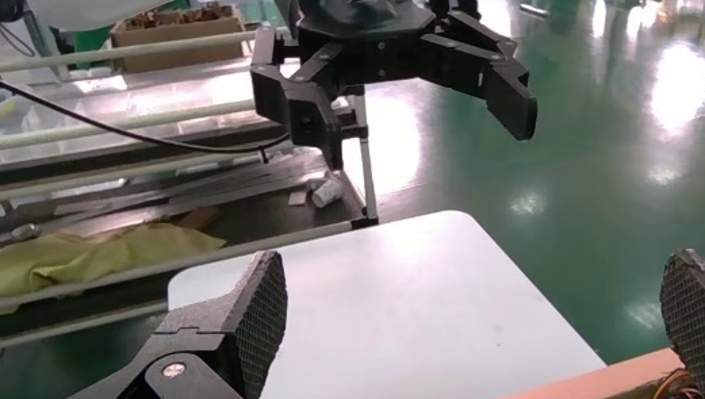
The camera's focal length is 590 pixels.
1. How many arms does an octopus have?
An octopus has eight arms.
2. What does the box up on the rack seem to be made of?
It looks like it's made of cardboard.
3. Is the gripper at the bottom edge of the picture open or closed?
It is open, with its two fingers spread wide apart.
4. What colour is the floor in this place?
The floor is green.
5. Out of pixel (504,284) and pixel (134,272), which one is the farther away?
Pixel (134,272).
